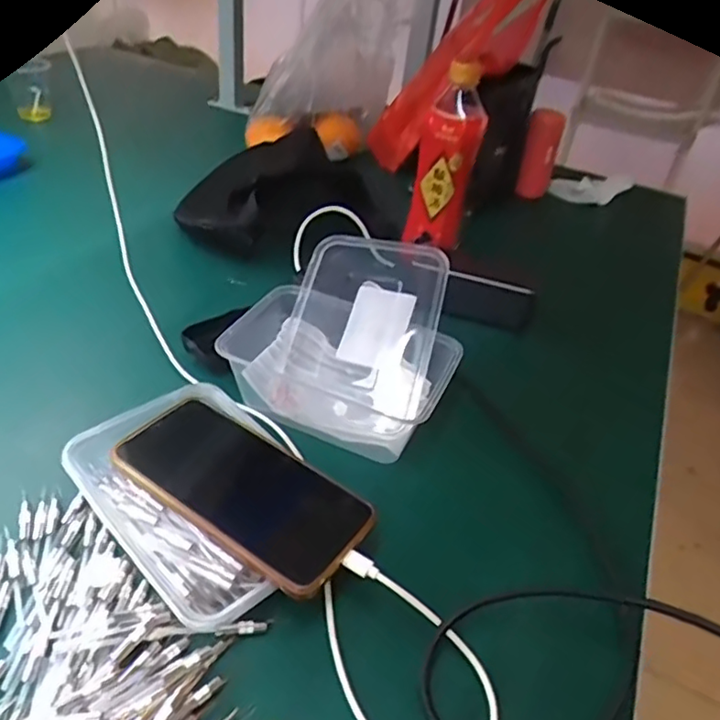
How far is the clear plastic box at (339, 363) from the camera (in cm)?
52.4
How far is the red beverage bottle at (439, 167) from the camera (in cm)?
68.3
